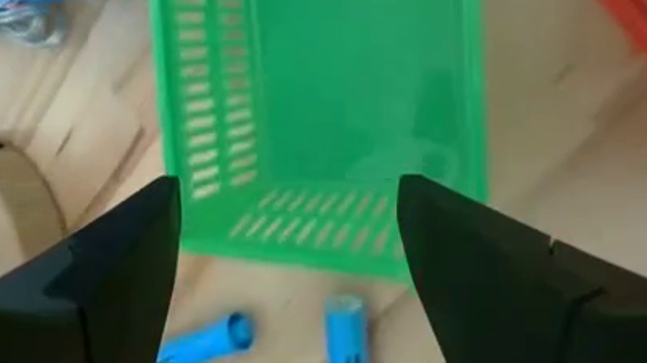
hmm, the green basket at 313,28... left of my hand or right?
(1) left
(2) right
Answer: 2
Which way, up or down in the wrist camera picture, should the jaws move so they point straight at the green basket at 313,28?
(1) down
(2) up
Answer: 2
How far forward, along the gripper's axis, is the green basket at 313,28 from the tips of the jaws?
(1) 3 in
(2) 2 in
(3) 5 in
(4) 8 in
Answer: 3
